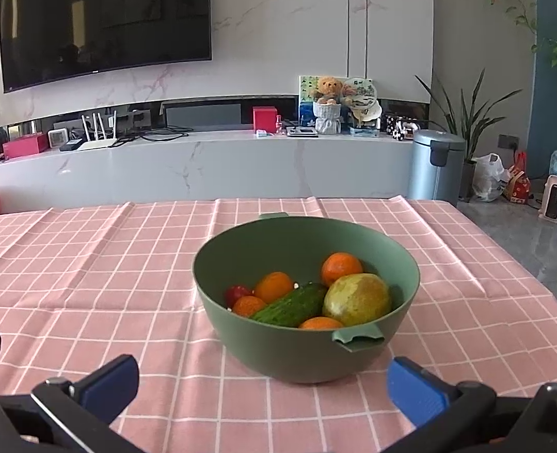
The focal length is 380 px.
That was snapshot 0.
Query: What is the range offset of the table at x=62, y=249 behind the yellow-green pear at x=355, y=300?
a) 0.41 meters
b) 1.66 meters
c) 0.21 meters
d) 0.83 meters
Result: c
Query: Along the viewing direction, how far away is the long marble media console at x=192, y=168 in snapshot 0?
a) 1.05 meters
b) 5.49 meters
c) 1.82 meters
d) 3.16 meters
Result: c
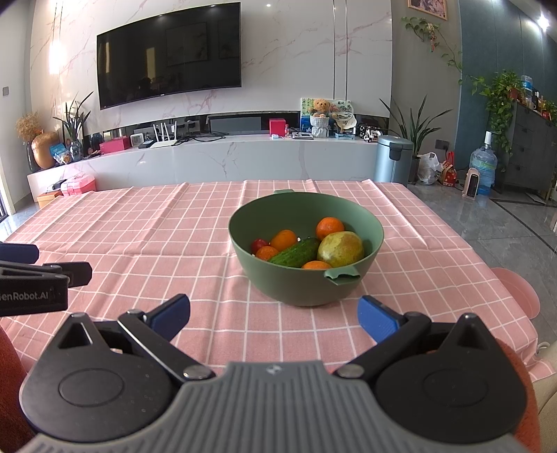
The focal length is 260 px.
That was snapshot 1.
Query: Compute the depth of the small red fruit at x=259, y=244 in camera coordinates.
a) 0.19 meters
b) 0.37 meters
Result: b
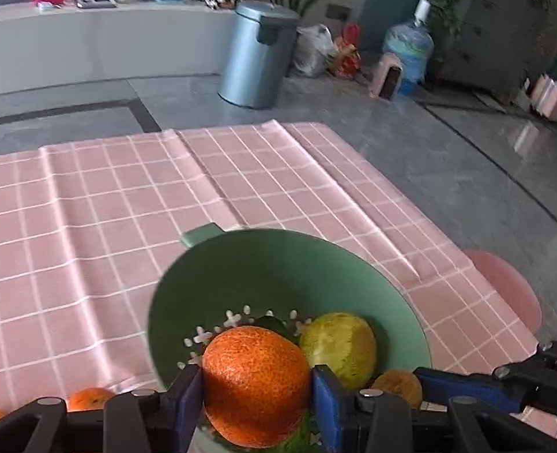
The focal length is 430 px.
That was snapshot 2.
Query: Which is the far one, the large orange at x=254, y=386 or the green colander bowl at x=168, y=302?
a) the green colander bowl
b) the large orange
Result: a
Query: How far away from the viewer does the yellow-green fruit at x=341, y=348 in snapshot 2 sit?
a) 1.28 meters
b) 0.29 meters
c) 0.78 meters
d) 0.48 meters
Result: b
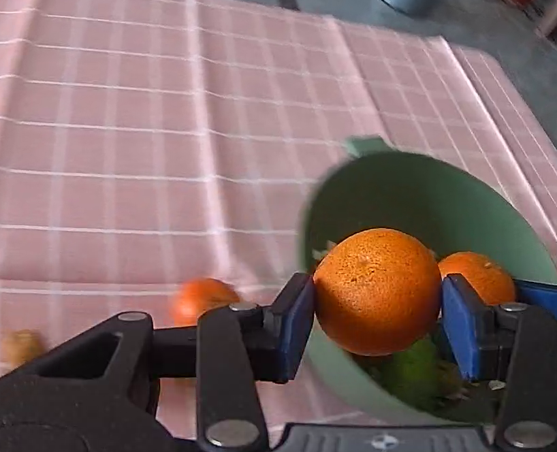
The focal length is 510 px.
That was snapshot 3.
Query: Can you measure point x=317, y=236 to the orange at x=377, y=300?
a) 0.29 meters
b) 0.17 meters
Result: b
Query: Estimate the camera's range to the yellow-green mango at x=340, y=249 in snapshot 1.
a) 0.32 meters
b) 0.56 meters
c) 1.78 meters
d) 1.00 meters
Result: a
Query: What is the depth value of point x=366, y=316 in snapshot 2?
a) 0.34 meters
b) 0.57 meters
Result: a
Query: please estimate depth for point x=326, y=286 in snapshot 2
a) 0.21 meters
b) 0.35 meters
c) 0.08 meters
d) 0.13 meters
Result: b
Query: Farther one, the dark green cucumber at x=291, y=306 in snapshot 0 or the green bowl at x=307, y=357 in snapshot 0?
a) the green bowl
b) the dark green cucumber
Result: b
